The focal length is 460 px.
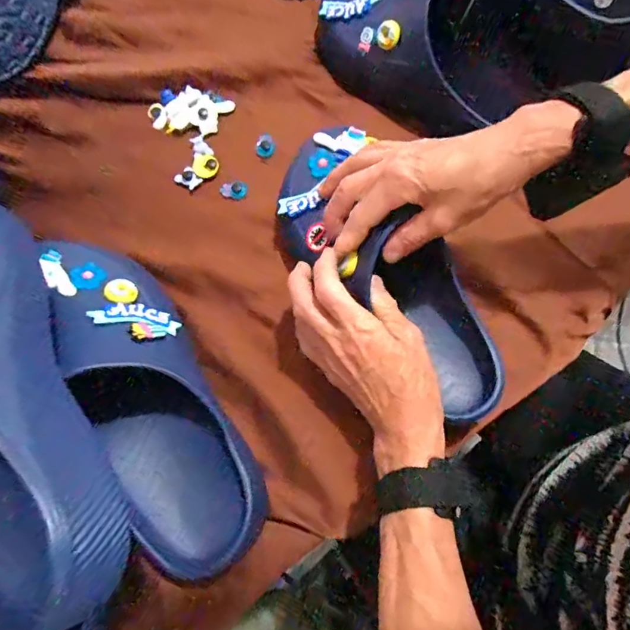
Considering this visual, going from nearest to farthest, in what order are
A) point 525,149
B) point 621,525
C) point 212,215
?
point 621,525
point 525,149
point 212,215

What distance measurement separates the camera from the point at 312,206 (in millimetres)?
389

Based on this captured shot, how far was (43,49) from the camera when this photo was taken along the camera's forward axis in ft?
1.710

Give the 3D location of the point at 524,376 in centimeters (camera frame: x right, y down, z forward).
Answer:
(18.7, 5.4, 39.6)

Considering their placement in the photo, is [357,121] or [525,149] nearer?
[525,149]

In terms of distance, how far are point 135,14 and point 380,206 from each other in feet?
1.443

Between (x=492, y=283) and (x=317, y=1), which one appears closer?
(x=492, y=283)

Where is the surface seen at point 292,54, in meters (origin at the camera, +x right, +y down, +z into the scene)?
(-0.024, -0.287, 0.505)

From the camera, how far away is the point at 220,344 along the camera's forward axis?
16.59 inches

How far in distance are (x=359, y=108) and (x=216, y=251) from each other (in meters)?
0.214

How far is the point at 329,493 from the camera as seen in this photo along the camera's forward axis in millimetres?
378

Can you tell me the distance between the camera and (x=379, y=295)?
0.342m

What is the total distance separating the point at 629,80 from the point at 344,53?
28.7 centimetres

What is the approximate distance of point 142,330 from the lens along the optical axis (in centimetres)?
35.4

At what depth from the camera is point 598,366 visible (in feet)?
1.678

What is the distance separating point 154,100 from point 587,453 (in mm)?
546

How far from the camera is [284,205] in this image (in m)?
0.400

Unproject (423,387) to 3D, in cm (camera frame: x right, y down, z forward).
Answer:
(7.6, 5.1, 31.6)

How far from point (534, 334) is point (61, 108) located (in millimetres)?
538

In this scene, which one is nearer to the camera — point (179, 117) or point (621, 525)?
point (621, 525)

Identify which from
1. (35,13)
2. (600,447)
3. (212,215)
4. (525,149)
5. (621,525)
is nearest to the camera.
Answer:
(621,525)

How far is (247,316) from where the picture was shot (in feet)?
1.410

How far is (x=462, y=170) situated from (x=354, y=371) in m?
0.152
